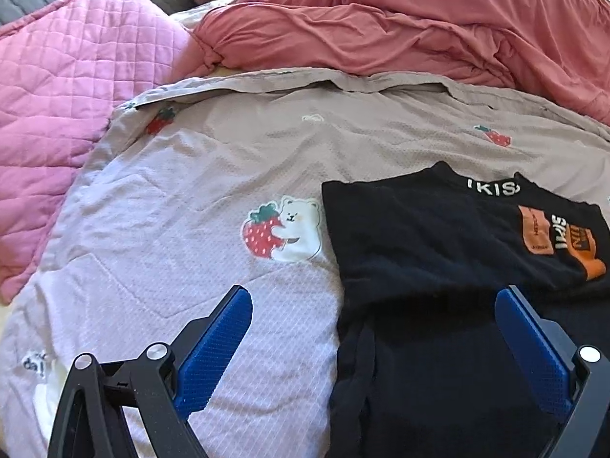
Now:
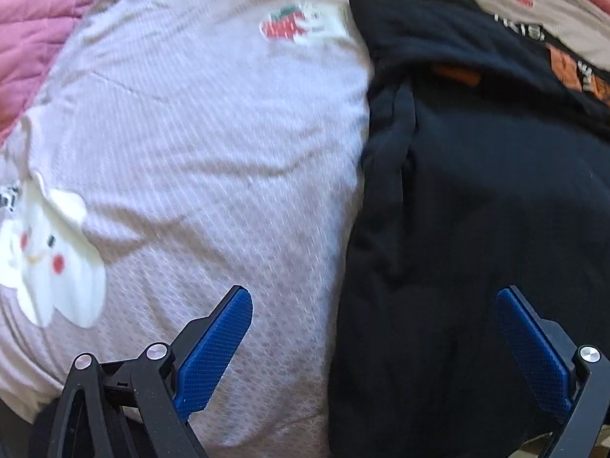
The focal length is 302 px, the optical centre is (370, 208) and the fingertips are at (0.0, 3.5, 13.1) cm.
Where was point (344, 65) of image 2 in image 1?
[316, 291]
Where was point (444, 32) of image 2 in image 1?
[410, 243]
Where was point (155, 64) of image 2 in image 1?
[151, 268]
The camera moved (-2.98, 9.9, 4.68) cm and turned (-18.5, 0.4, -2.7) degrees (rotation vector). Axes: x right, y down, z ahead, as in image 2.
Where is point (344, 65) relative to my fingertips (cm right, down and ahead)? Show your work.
Same point in image 1: (316, 291)
Lens distortion: too large to triangulate
Depth by eye: about 22.1 cm
Right of the camera: about -2.1 cm
Down from the camera: about -11.4 cm
From the fingertips = (right, down, depth) - fingertips = (-2.1, -11.4, 22.1) - (0.0, 3.5, 13.1) = (-2.1, -14.9, 9.0) cm
Is that point where the fingertips would close? no
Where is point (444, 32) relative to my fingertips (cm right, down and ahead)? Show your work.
Same point in image 1: (410, 243)
Lens distortion: too large to triangulate
Depth by eye: about 22.3 cm
Right of the camera: about 6.3 cm
Down from the camera: about -15.2 cm
From the fingertips = (right, down, depth) - fingertips = (6.3, -15.2, 22.3) - (0.0, 3.5, 13.1) = (6.3, -18.7, 9.2) cm
Is that point where the fingertips would close? no
